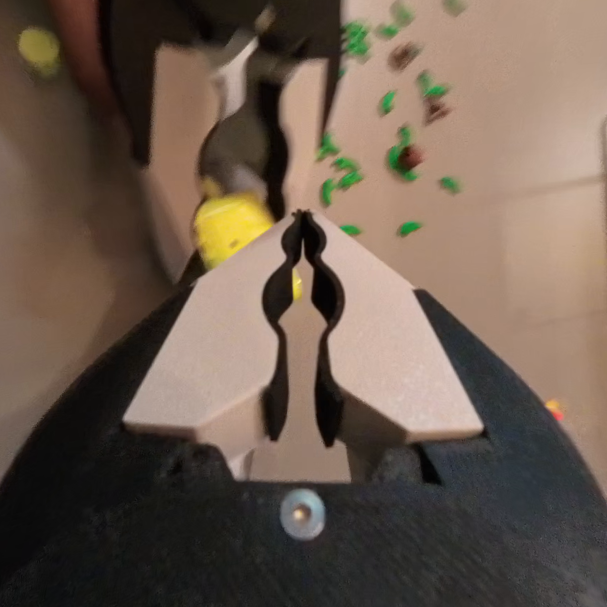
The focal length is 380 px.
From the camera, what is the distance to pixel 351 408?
0.238ft

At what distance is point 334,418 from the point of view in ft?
0.257

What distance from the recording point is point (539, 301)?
0.318 m

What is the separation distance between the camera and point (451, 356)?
0.079 meters

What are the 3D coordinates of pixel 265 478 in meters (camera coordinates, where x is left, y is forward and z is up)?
(0.020, 0.231, -0.094)

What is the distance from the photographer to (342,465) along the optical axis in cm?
25.1

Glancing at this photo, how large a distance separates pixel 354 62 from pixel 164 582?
28.2 centimetres

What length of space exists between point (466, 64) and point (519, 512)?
12.99 inches

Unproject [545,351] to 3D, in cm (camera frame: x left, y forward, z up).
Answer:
(-19.8, 32.1, -3.6)

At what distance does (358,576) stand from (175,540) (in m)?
0.023

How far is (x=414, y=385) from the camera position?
7.4cm

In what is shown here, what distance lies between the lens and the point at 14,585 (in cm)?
4.9

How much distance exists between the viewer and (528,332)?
0.313 m

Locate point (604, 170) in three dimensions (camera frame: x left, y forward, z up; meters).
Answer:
(-0.290, 0.351, 0.130)

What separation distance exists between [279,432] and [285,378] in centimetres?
1.2

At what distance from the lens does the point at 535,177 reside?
315 millimetres
